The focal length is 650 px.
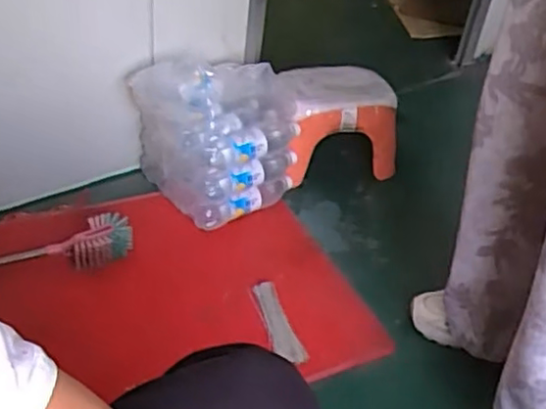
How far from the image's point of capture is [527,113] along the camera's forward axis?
77.1 centimetres

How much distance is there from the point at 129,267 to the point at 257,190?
296 millimetres

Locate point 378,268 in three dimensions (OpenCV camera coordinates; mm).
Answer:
(200, 122, 1242)

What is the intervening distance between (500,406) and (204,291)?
51.7 centimetres

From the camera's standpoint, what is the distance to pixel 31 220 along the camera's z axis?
1.246 m

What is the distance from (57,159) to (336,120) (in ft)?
2.124

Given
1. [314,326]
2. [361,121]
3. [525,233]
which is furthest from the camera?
[361,121]

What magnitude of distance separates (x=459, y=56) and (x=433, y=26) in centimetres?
42.8

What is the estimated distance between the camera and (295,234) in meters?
1.291

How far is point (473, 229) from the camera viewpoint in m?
0.924

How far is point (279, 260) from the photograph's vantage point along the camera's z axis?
119.3 cm

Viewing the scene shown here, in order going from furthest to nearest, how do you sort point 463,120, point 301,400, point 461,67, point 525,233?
point 461,67 > point 463,120 > point 525,233 > point 301,400

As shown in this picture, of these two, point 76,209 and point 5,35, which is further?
point 5,35

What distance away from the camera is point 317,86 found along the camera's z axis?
1.458m

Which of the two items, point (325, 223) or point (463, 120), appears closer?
point (325, 223)

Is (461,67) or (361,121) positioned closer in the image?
(361,121)

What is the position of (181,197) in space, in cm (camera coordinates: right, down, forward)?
(-18.7, -1.5, 134.2)

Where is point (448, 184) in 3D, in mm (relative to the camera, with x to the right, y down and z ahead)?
(441, -51, 1653)

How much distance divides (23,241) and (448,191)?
1011 millimetres

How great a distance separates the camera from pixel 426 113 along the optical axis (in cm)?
172.8

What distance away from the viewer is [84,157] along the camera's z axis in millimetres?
1488

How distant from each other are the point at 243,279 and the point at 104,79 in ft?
1.901

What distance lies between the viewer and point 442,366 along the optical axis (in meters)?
1.084
